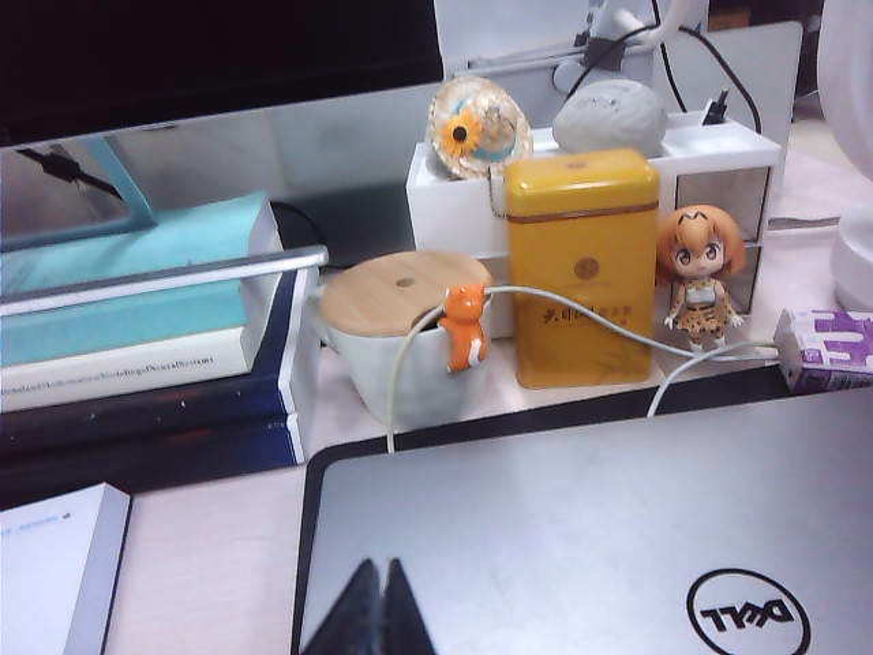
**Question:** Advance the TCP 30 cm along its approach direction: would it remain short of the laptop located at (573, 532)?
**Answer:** No.

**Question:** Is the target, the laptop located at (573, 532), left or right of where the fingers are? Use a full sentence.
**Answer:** Aligning the TCP with the laptop located at (573, 532) requires a shift to the right.

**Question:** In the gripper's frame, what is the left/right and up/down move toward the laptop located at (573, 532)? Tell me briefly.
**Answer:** Go 5.9 cm to the right and 12.2 cm down.

